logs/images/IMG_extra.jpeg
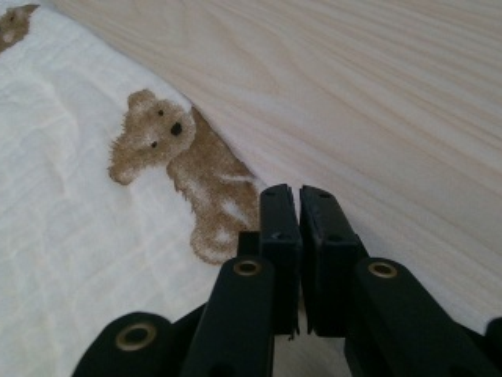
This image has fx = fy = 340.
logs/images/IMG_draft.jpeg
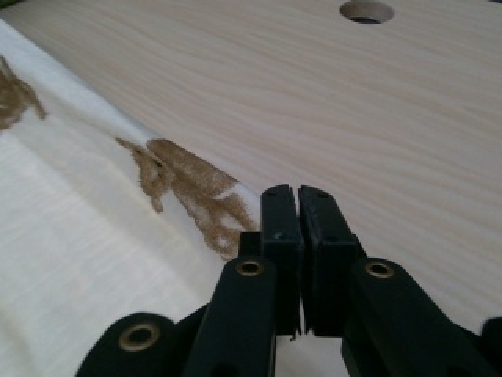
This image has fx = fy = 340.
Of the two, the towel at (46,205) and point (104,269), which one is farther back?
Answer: the towel at (46,205)
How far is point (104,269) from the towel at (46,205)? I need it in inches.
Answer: approx. 2.3 in
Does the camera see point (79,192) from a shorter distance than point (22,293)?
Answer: nope
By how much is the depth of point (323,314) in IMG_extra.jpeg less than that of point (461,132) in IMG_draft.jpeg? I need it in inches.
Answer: 5.4 in
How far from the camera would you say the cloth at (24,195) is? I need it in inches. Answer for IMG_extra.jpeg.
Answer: approx. 5.4 in
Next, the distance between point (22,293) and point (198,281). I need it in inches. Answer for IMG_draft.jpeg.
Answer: approx. 3.2 in
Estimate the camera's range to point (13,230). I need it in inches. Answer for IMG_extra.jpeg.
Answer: approx. 5.1 in
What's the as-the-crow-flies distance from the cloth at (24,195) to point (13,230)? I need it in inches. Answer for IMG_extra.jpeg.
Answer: approx. 0.6 in
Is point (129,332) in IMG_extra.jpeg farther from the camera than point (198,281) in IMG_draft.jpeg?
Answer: nope
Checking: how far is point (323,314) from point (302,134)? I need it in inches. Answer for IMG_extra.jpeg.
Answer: approx. 3.1 in
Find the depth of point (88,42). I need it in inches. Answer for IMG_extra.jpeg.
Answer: approx. 7.0 in
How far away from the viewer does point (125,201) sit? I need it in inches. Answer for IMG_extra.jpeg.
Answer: approx. 5.1 in
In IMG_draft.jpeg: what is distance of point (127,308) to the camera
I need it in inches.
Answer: approx. 6.0 in
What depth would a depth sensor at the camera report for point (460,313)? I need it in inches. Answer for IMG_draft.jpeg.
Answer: approx. 5.7 in
